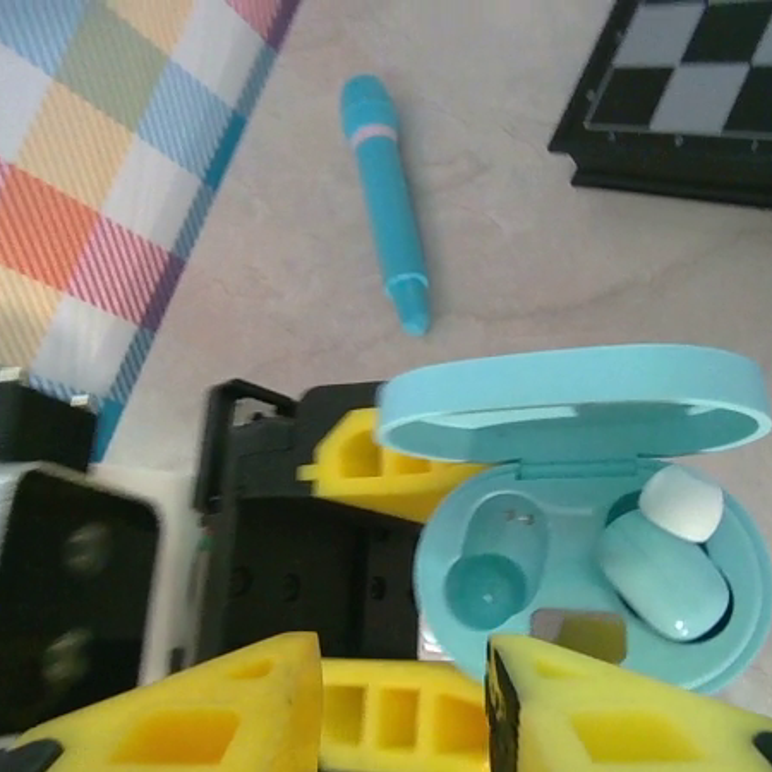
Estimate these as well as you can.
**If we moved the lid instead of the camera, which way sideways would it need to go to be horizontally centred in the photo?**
left

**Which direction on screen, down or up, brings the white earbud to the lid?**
up

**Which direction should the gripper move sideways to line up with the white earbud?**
right

